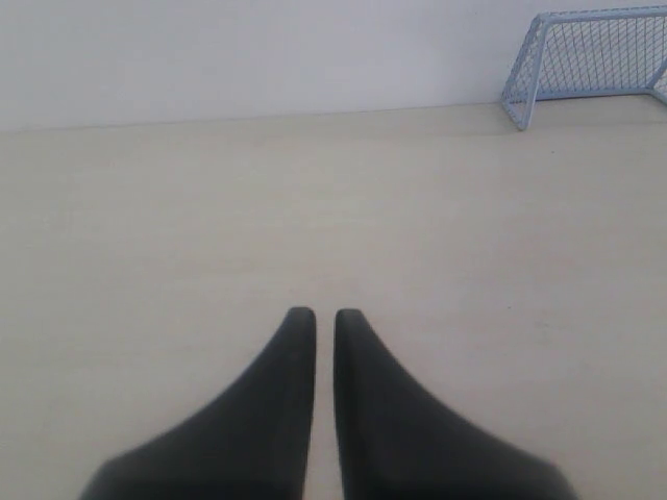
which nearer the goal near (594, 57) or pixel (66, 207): pixel (66, 207)
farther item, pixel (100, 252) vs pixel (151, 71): pixel (151, 71)
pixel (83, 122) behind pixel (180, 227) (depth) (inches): 7.8
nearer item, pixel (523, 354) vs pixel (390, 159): pixel (523, 354)
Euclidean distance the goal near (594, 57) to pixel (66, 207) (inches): 24.3
